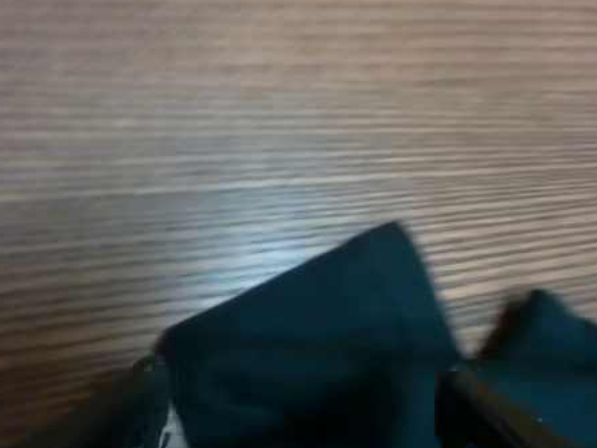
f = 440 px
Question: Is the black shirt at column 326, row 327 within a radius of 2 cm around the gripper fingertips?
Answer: No.

